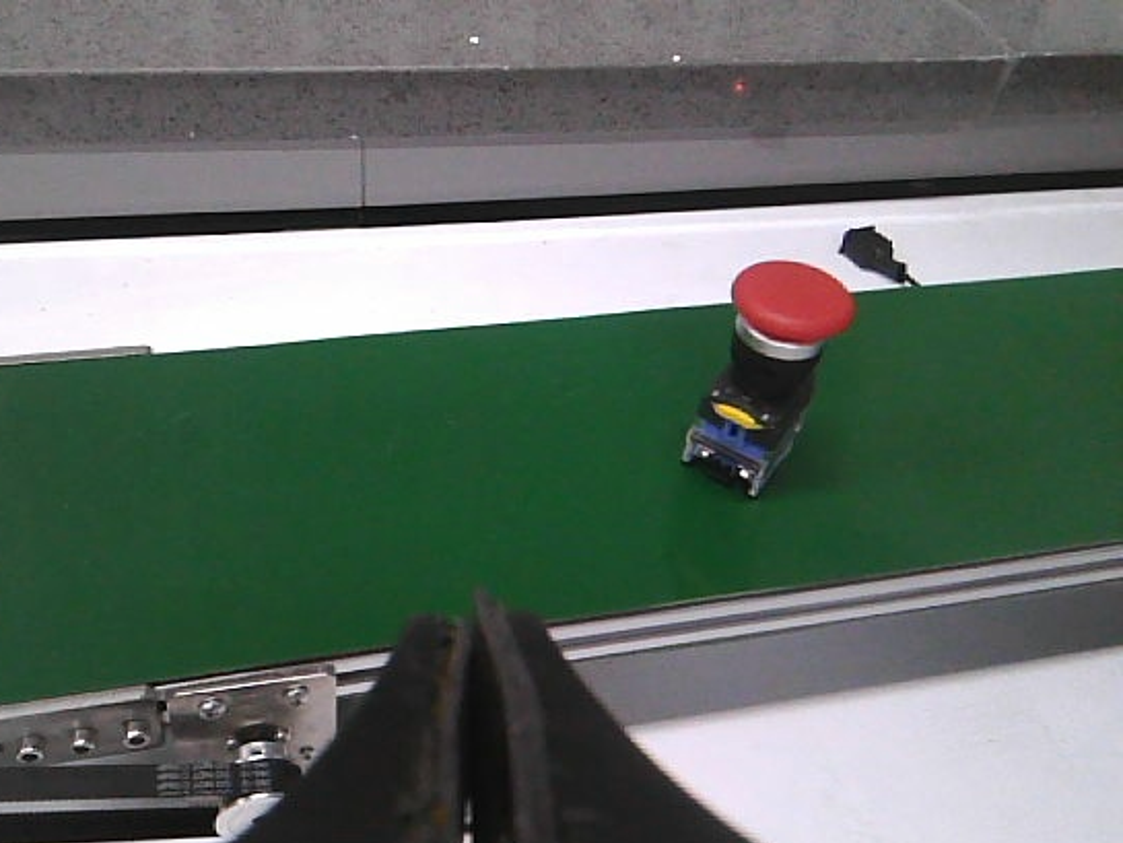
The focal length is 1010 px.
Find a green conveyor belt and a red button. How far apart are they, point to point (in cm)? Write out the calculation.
Green conveyor belt: at (130, 520), depth ~ 33.8 cm
Red button: at (790, 299), depth ~ 32.4 cm
Difference across the image ~ 22.6 cm
Depth difference = 33.8 - 32.4 = 1.4 cm
Distance = sqrt(difference across the image**2 + depth difference**2) = sqrt(22.6**2 + 1.4**2) = 22.6 cm
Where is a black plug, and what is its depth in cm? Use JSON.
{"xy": [864, 246], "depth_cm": 60.2}
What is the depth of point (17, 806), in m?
0.280
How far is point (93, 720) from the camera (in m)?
0.290
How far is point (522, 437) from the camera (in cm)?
37.9
